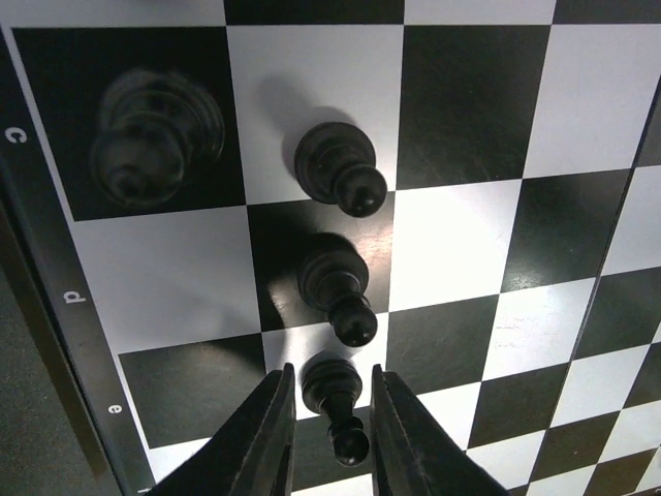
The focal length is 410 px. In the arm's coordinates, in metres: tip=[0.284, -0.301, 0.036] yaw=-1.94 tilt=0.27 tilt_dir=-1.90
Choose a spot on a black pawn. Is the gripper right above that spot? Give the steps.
Black pawn: at (336, 157)
Spot straight below the gripper: (335, 390)
Error right in the picture: about 0.000 m
Error up in the picture: about 0.056 m
Picture right, in the arm's axes = (cos(yaw), sin(yaw)) = (cos(-1.94), sin(-1.94)) = (-0.361, -0.933)
Picture up, in the arm's axes = (-sin(yaw), cos(yaw)) = (0.933, -0.361)
Move = error right * picture right + error up * picture up = 0.000 * (-0.361, -0.933) + 0.056 * (0.933, -0.361) = (0.052, -0.020) m
Target = tip + move = (0.284, -0.301) + (0.052, -0.020) = (0.336, -0.321) m
Distance to move = sqrt(0.052^2 + (-0.020)^2) = 0.056 m
Lined up (within 0.02 m)? 0.056 >= 0.02, so no
